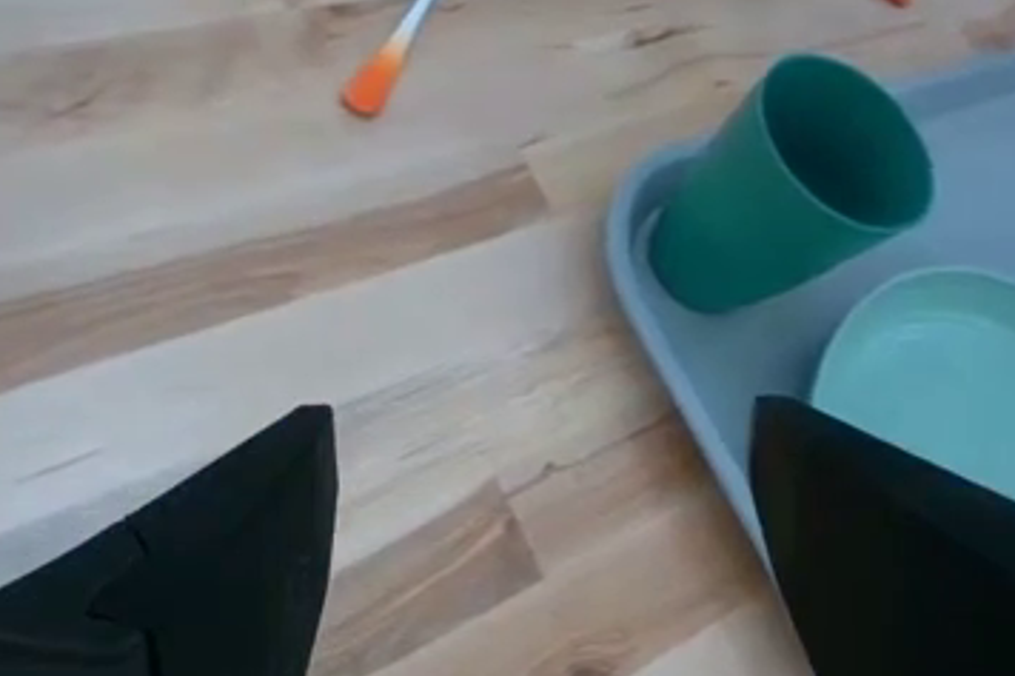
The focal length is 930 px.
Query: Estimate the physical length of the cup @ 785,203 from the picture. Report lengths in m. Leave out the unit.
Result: 0.112
